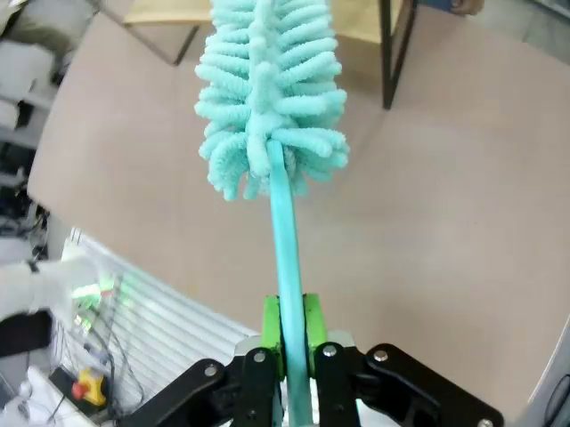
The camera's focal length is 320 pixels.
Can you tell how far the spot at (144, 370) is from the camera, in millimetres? 634
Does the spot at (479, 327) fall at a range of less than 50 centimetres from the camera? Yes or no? Yes.
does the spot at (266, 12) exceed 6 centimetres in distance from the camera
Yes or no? Yes.
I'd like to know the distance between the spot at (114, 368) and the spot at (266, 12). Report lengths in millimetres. 795
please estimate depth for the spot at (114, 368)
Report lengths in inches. 25.9
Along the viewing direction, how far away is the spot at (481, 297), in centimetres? 34.8
